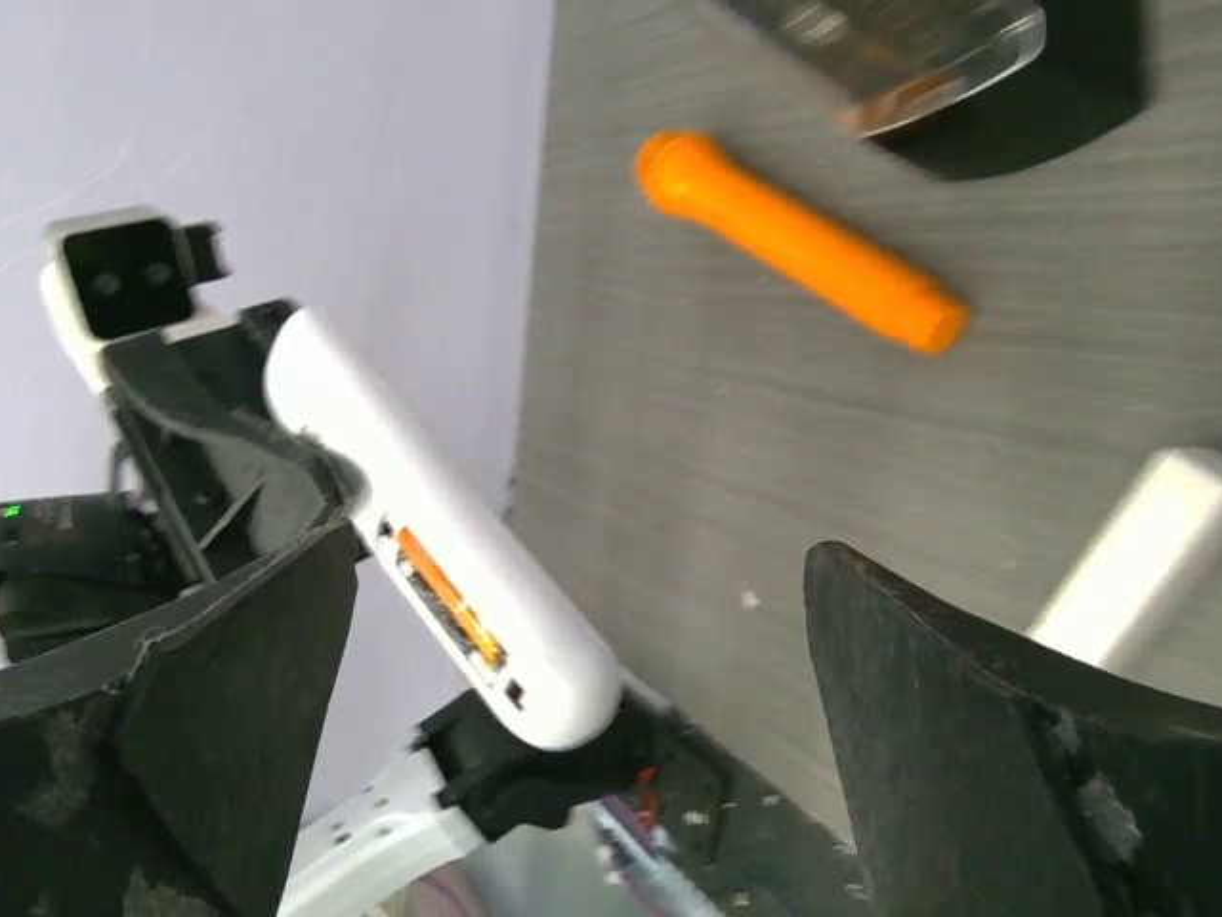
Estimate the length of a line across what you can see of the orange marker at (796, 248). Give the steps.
Actual size: about 3.3 cm
Edge pixels: (781, 272), (818, 214)
Size in pixels = sqrt((818 - 781)^2 + (272 - 214)^2) = 69 px
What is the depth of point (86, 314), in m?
0.294
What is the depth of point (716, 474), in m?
0.517
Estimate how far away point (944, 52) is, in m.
0.291
